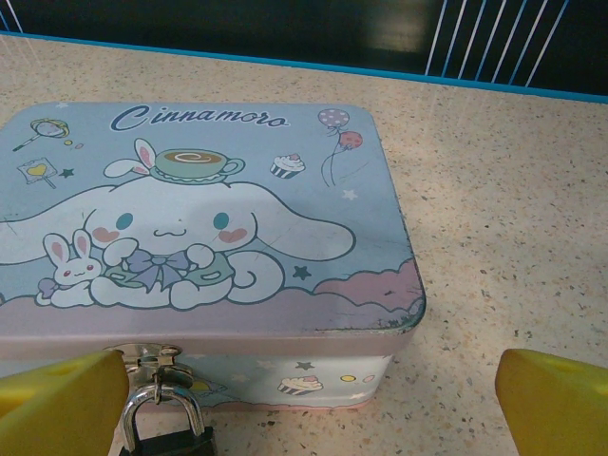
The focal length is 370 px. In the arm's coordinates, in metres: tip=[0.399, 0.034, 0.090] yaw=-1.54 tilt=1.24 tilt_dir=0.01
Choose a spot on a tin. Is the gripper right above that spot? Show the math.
Tin: at (190, 218)
Going straight down, the gripper lands at: (300, 455)
Error right in the picture ~ -0.042 m
Error up in the picture ~ 0.056 m
Picture right, in the arm's axes = (cos(yaw), sin(yaw)) = (cos(-1.54), sin(-1.54)) = (0.031, -1.000)
Picture up, in the arm's axes = (-sin(yaw), cos(yaw)) = (1.000, 0.031)
Move = error right * picture right + error up * picture up = -0.042 * (0.031, -1.000) + 0.056 * (1.000, 0.031) = (0.055, 0.044) m
Goal = tip + move = (0.399, 0.034) + (0.055, 0.044) = (0.454, 0.078) m
Length of the move = sqrt(0.055**2 + 0.044**2) = 0.070 m
Lined up (within 0.02 m)? 0.070 >= 0.02, so no
